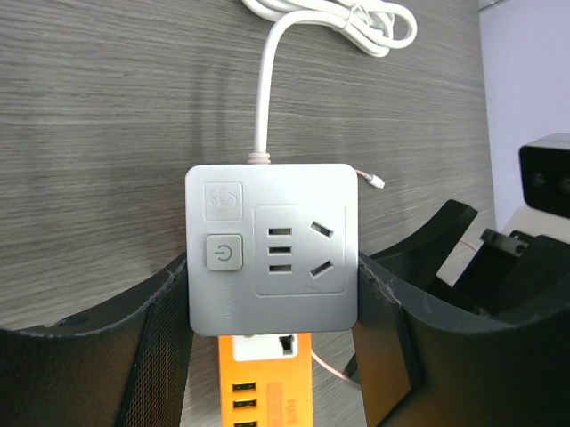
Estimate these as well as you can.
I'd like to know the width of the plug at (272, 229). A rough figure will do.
6 cm

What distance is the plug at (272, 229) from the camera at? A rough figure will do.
12 cm

